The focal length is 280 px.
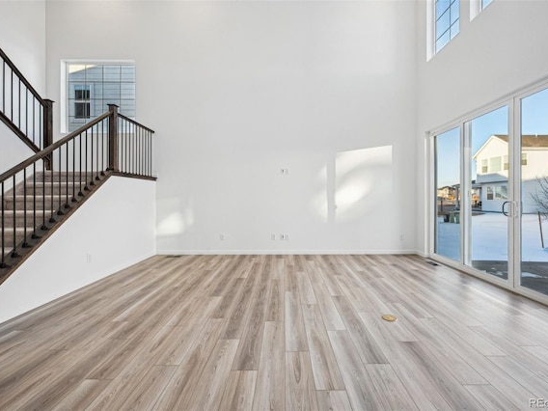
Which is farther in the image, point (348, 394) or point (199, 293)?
point (199, 293)

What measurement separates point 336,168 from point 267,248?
2.13 m

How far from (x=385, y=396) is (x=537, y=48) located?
3.72 m

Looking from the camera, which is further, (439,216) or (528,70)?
(439,216)

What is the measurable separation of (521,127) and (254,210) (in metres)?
4.26

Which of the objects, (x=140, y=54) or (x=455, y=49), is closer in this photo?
(x=455, y=49)

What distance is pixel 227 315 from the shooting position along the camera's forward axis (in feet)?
8.85

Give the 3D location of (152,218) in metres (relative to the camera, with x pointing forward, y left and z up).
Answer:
(5.69, 2.40, -0.26)

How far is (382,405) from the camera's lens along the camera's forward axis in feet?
4.79

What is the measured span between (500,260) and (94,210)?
17.8 ft

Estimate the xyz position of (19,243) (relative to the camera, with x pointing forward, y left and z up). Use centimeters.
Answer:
(298, 260, -39)

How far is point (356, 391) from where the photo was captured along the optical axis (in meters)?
1.58

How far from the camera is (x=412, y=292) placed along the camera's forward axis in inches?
129

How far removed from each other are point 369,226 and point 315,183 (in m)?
1.40

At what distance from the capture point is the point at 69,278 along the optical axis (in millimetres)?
3480

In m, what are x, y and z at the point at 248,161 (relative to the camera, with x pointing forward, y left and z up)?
(5.75, 0.51, 0.89)

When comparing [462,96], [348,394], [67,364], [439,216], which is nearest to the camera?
[348,394]

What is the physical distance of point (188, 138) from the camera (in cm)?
581

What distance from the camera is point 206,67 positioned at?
5813mm

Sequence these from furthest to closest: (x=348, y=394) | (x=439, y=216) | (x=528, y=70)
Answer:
(x=439, y=216)
(x=528, y=70)
(x=348, y=394)

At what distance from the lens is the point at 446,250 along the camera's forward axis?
481 cm

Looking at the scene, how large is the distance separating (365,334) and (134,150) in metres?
5.26

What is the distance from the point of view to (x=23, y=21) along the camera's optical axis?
5.42 m
